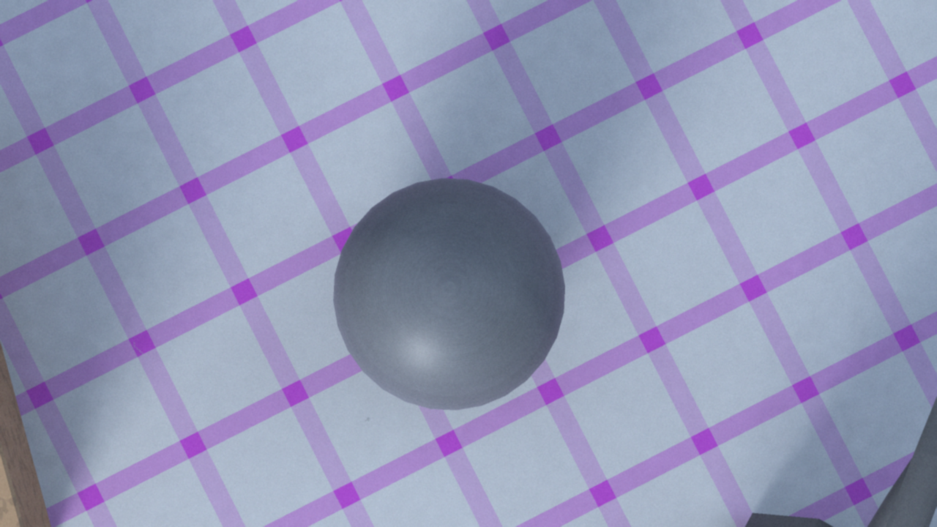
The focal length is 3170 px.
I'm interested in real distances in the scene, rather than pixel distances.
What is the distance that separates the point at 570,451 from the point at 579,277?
0.044m

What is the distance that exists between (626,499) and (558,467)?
19 millimetres

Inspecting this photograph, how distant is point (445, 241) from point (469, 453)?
0.243 ft

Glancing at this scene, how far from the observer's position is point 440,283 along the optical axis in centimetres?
74.7

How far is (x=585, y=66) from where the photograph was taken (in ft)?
2.650

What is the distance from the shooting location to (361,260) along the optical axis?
0.758 m

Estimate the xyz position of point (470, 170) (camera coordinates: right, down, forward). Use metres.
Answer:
(0.000, -0.024, 0.806)

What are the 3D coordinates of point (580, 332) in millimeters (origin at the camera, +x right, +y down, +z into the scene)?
(28, 18, 803)

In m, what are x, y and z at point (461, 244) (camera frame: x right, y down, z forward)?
(-0.002, -0.005, 0.749)

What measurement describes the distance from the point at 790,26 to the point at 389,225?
0.124 m

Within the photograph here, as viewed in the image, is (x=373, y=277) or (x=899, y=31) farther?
(x=899, y=31)

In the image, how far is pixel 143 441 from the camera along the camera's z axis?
800mm

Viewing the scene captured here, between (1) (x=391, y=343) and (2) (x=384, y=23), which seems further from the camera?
(2) (x=384, y=23)

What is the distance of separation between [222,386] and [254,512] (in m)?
0.033

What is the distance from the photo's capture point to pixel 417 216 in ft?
2.477

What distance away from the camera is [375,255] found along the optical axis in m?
0.754

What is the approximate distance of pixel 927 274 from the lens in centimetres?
80.4

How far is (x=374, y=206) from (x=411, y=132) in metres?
0.040

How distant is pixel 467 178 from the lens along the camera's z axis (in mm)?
805

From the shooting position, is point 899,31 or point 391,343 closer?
point 391,343

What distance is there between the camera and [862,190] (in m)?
0.806
